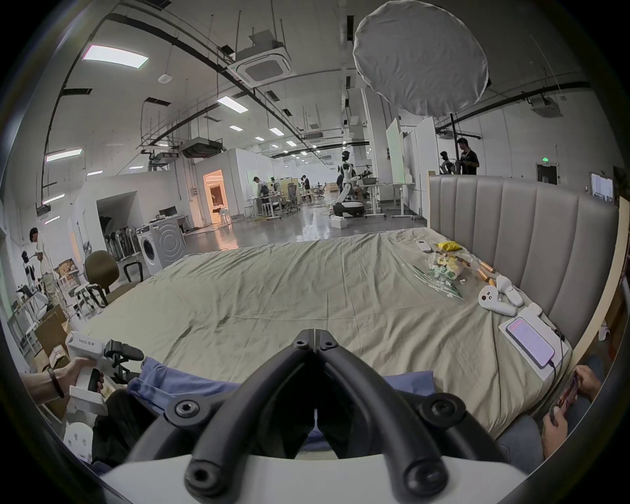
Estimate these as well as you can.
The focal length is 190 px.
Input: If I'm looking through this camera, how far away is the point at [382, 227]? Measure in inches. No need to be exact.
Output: Roughly 121 in.
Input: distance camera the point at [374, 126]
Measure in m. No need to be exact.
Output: It's 4.83 m away.
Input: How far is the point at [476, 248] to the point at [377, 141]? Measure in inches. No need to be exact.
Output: Roughly 224 in in a straight line.
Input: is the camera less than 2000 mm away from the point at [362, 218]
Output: no
